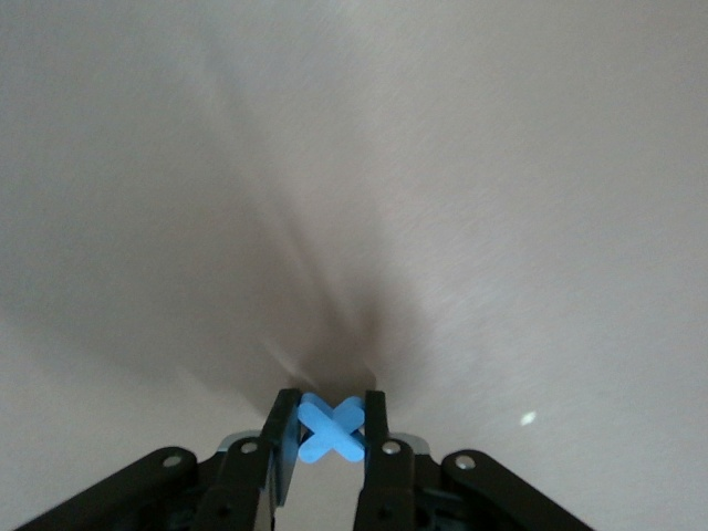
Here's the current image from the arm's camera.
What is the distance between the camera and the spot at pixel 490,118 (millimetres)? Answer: The camera is 139 millimetres from the spot at pixel 490,118.
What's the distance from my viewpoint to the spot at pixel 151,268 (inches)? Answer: The depth is 5.7 inches.
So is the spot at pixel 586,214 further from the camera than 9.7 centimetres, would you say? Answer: yes
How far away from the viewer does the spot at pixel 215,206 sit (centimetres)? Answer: Approximately 14.1 centimetres.
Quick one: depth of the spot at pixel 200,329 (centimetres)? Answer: Somewhere near 15.0 centimetres.
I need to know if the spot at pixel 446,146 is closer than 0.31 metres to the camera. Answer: yes
